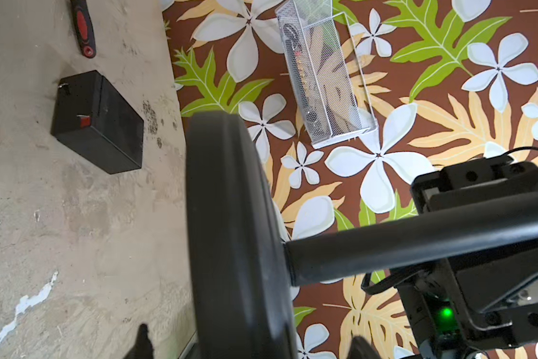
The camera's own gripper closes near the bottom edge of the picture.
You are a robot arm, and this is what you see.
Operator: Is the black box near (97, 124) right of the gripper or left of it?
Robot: left
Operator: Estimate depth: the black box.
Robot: 0.332 m
